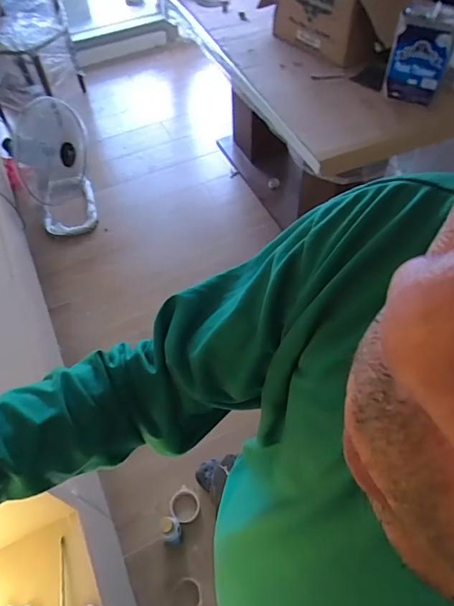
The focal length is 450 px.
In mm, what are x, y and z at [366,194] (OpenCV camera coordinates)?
(85, -66, 277)

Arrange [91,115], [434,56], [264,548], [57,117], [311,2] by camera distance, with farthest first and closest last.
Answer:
[91,115] → [57,117] → [311,2] → [434,56] → [264,548]

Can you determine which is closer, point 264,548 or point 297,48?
point 264,548

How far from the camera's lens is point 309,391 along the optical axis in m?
0.296

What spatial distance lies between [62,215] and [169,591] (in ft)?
5.022

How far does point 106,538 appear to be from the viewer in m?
1.392

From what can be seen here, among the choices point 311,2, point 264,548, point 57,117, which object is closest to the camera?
point 264,548

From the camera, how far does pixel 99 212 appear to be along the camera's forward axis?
2188 millimetres

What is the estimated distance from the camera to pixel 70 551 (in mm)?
887

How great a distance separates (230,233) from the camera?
7.013 feet

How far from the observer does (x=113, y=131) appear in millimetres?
2710

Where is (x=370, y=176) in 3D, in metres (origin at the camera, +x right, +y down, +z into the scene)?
(0.423, -0.372, 1.333)

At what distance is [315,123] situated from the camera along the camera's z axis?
52.60 inches

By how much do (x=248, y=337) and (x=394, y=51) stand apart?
1.279 m

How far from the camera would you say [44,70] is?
2.397 meters

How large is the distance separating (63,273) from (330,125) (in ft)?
4.187

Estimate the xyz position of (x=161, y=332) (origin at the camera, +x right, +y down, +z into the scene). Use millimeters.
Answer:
(-54, 24, 371)

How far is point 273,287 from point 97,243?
6.276ft

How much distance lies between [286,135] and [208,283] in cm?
114.2

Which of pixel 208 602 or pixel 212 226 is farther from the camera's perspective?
pixel 212 226

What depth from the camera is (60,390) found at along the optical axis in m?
0.348

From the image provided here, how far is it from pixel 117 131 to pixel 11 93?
1.932ft

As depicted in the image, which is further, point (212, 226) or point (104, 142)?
point (104, 142)
